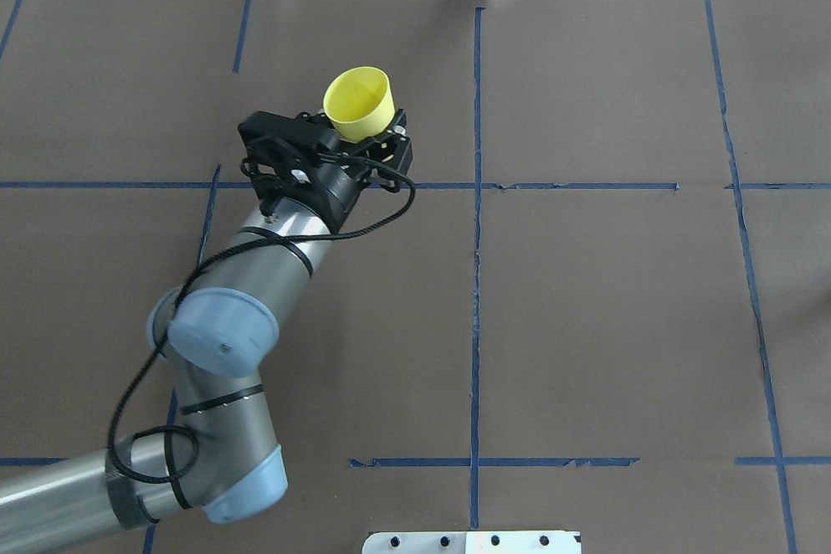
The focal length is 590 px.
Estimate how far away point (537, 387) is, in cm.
79.0
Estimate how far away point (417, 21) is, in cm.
101.2
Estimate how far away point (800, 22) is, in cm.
101.8
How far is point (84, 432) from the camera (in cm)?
76.3
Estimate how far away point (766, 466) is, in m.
0.758
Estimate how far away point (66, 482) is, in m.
0.496
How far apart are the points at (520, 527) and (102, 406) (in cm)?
57.2
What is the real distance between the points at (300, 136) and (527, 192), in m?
0.457
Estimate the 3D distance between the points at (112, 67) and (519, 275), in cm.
76.0
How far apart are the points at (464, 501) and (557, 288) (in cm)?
31.2
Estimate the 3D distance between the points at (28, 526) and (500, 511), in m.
0.479
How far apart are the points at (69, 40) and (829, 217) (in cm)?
126.8
